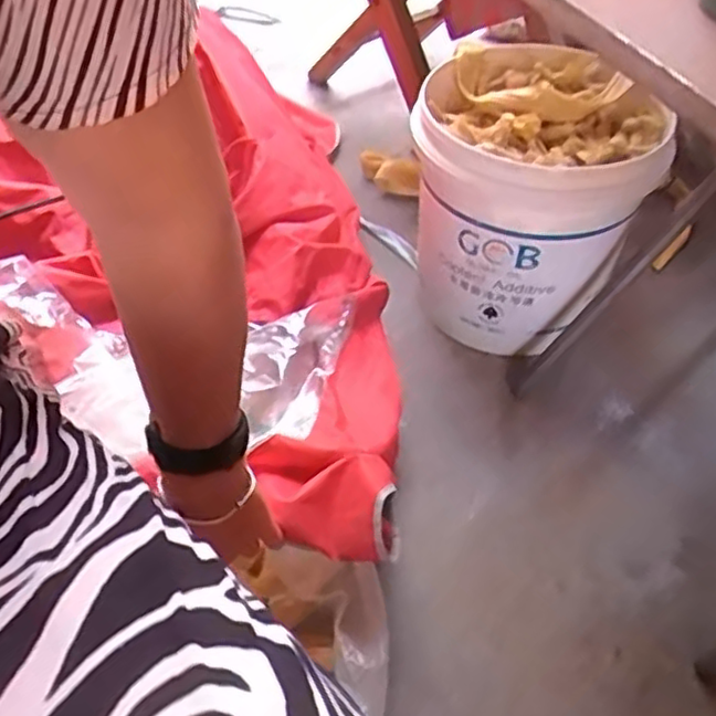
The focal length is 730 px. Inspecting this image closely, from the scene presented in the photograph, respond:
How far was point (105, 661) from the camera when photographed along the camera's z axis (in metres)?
0.181

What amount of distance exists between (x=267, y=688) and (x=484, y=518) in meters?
0.597

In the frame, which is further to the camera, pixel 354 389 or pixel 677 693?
pixel 354 389

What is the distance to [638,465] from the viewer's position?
795 mm

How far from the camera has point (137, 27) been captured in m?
0.243

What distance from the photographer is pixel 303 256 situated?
0.827 metres

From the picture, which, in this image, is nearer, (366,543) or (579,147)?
(366,543)

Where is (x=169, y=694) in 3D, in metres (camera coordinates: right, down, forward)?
(-0.045, 0.081, 0.176)

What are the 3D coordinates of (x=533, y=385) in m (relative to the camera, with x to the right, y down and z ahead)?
(0.211, 0.033, 0.881)

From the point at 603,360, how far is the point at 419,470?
0.319 meters

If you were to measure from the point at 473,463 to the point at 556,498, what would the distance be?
96mm

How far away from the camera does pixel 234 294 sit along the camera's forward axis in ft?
1.297

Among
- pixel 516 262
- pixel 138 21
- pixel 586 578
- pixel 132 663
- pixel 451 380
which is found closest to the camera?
pixel 132 663

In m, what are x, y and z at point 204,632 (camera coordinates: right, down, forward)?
(-0.041, 0.073, 0.195)

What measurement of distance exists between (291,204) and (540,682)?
1.882 ft

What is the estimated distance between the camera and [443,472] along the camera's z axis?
2.610 ft

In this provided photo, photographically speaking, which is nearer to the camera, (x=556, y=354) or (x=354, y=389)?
(x=354, y=389)

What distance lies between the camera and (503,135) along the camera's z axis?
0.852 m

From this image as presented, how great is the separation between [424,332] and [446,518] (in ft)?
0.935

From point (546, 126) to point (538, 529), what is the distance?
46.9 cm

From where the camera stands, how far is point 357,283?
2.851ft

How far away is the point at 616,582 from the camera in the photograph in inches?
27.45

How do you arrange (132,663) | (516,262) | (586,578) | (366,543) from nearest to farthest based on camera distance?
1. (132,663)
2. (366,543)
3. (586,578)
4. (516,262)
